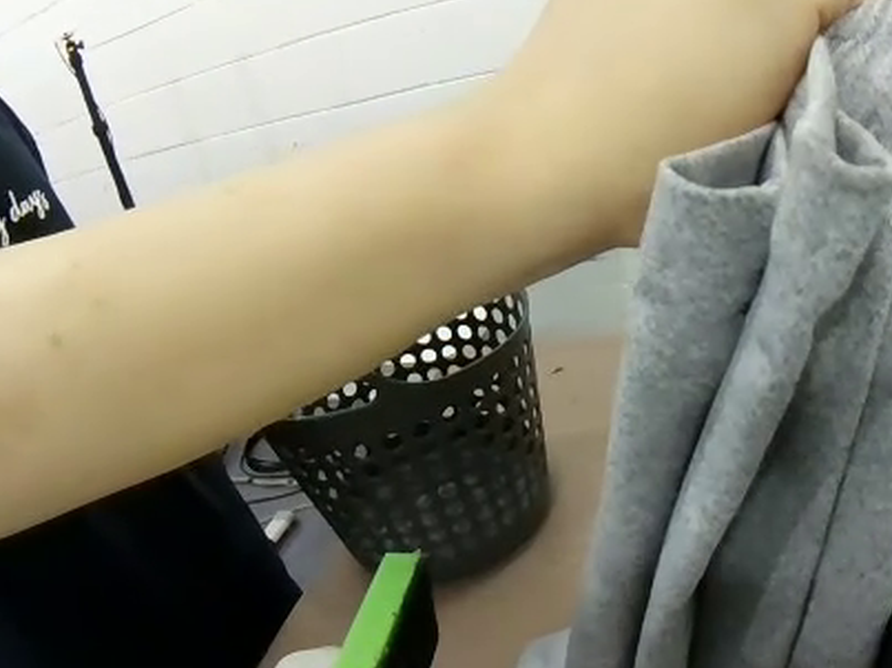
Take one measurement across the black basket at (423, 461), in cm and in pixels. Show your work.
True size ≈ 19.3 cm
Edges: (331, 525), (539, 403)
Size in pixels = √((539 - 331)² + (525 - 403)²) = 241 px
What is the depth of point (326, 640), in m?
0.611
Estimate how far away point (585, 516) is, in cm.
67.4
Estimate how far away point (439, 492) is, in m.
0.574
